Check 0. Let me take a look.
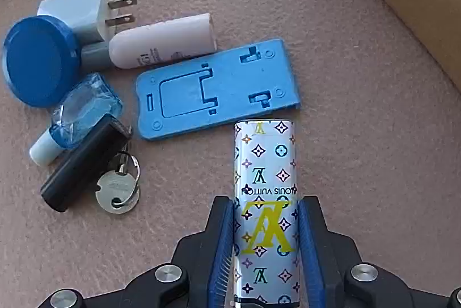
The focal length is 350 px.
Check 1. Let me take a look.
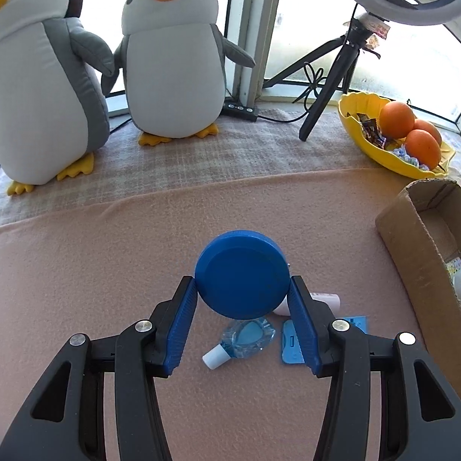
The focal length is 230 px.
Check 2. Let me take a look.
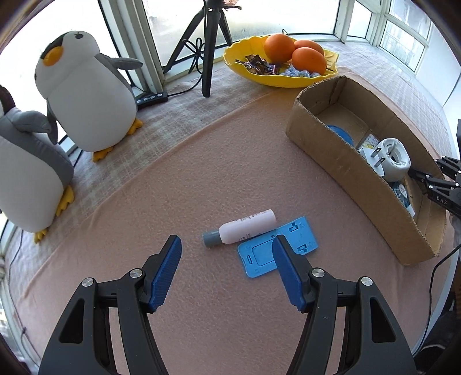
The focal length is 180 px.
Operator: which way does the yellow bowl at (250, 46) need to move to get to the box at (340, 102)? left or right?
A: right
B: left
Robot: A: right
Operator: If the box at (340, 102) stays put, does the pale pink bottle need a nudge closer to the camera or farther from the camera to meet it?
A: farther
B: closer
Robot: A: farther
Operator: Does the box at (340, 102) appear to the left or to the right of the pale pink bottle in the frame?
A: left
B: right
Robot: B: right
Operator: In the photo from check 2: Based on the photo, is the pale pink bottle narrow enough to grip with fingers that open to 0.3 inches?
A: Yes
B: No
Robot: B: No
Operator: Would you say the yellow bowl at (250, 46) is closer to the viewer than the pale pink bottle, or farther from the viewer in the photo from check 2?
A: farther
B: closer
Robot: A: farther
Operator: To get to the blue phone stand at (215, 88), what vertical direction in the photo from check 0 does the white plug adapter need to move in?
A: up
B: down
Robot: B: down
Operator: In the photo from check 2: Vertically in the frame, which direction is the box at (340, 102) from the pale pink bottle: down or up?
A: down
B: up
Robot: B: up
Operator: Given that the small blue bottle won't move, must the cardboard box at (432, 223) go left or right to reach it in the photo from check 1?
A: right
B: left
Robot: B: left
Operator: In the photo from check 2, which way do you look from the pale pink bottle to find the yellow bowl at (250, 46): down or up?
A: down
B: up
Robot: B: up
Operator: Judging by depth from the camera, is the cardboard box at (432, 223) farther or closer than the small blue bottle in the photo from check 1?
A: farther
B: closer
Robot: A: farther
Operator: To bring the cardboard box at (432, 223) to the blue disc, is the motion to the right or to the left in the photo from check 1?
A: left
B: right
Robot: A: left
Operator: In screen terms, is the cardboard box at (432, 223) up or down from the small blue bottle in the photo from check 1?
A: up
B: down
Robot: A: up
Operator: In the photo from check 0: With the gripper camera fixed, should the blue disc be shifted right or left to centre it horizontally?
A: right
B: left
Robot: A: right
